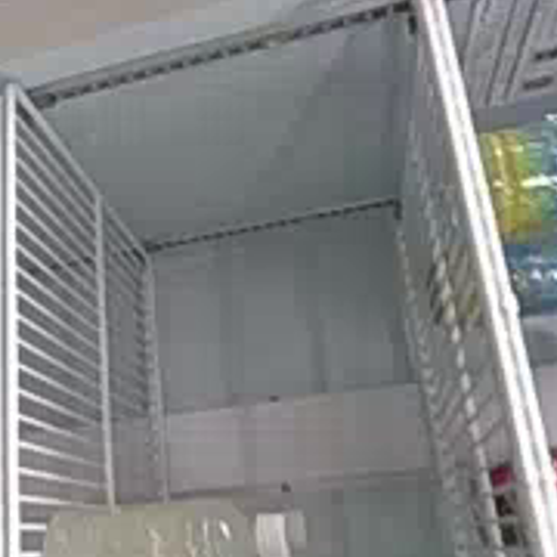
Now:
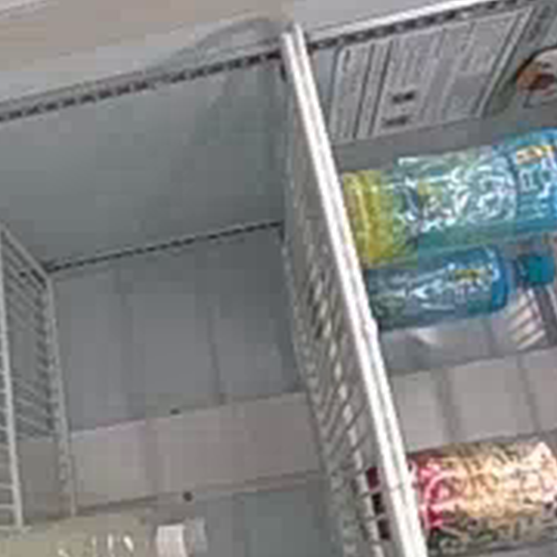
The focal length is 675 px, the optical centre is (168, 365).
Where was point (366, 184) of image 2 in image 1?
[508, 143]
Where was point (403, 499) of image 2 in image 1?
[544, 498]
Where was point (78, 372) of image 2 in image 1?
[176, 355]
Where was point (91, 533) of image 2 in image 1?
[185, 517]
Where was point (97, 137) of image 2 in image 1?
[205, 104]
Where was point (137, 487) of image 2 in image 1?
[233, 475]
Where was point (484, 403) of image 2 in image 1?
out of view
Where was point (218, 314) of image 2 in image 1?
[324, 297]
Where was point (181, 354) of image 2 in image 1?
[283, 339]
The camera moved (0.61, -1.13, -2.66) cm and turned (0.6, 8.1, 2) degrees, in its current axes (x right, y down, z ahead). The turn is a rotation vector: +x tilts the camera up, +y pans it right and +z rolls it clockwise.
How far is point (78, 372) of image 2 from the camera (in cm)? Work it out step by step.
Same point in image 1: (176, 355)
Lens distortion: small
Corrected for the turn = (176, 355) rotated by (-0.6, -8.1, -2) degrees = (80, 363)
Parallax in y = 363 - 372 = -9 px, too small to triangulate
Estimated depth ≈ 78.2 cm
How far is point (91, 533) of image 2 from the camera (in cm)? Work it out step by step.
Same point in image 1: (185, 517)
Lens distortion: small
Corrected for the turn = (185, 517) rotated by (-0.6, -8.1, -2) degrees = (95, 526)
Parallax in y = 526 - 533 = -7 px, too small to triangulate
Estimated depth ≈ 44.1 cm
